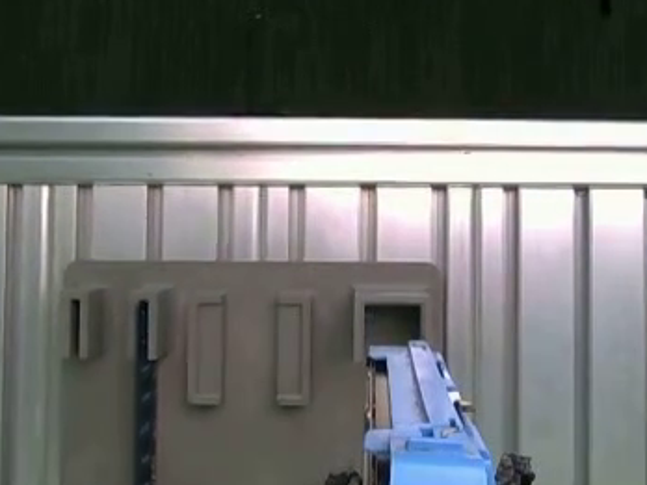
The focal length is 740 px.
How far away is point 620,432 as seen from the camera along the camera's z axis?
1.316ft

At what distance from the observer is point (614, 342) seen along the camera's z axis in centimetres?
40.0

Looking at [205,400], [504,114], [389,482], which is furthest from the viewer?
[504,114]

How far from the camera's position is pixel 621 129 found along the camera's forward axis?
39.2 cm

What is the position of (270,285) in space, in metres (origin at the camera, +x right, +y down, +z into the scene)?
(-0.028, 0.022, 0.398)

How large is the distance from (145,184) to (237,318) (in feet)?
0.29

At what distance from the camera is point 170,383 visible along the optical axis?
40.2cm

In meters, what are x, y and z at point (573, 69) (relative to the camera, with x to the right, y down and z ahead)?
(0.403, -0.279, 1.146)

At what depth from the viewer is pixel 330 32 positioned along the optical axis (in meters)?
1.18

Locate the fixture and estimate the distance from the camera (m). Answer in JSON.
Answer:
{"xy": [250, 452], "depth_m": 0.401}

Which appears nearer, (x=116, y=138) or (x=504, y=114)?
(x=116, y=138)

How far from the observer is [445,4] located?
3.803 feet

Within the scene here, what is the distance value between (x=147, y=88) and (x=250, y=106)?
170 mm

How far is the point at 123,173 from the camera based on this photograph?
0.41 m

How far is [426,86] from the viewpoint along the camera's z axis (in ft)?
3.83

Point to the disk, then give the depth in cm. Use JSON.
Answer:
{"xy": [424, 452], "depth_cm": 14.9}

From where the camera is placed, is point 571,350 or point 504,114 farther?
point 504,114

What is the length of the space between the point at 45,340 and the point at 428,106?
86.0 centimetres

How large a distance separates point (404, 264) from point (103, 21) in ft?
3.21
